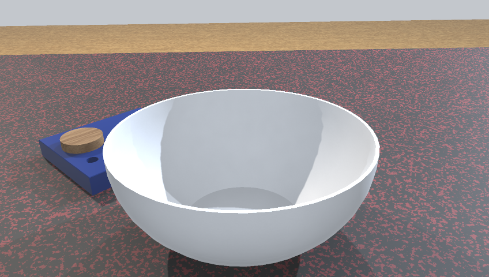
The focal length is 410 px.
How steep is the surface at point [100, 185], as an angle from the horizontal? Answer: about 90 deg
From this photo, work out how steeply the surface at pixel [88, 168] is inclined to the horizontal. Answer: about 0 deg
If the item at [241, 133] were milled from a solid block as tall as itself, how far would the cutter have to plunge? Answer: about 2.7 inches
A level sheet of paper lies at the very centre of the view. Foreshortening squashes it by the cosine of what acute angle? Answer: about 64 deg
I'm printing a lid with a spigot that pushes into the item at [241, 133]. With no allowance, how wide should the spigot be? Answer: about 6.6 inches
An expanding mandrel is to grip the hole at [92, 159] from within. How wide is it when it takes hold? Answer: about 0.4 inches
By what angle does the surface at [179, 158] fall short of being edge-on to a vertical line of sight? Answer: about 38 deg
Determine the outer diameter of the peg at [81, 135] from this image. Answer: about 1.5 inches
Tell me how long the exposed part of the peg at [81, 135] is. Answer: about 0.3 inches
